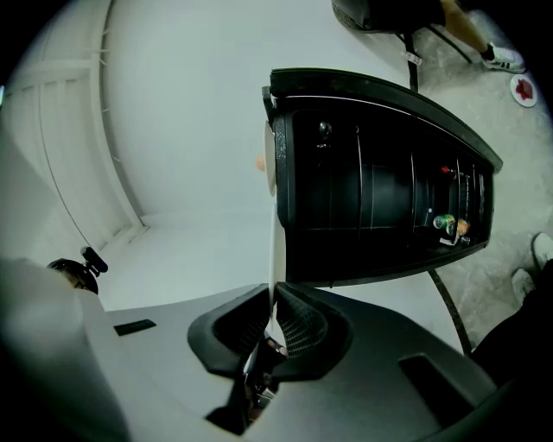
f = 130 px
[request] I want the one farther from the camera, the spot at pixel (322, 123) or the spot at pixel (195, 181).
[reply] the spot at pixel (195, 181)
[request] What distance separates the spot at pixel (267, 125) from the camera? [centimetres]
[reply] about 19.4 cm
[request] How far away from the viewer does the spot at pixel (282, 205) sit? [centimetres]
[reply] about 22.9 cm
[request] does the spot at pixel (236, 135) sit further than 170 cm away from the lens
[reply] no
[request] Does the spot at pixel (366, 220) sit beyond the 40 cm mark from the camera?
[reply] yes
[request] Work out how far the spot at pixel (368, 192) is from the camera's viewpoint. [centimetres]
[reply] about 48.0 cm
[request] Now find how far the spot at pixel (195, 181) is from the spot at pixel (282, 205). [centimetres]
[reply] about 94.0 cm
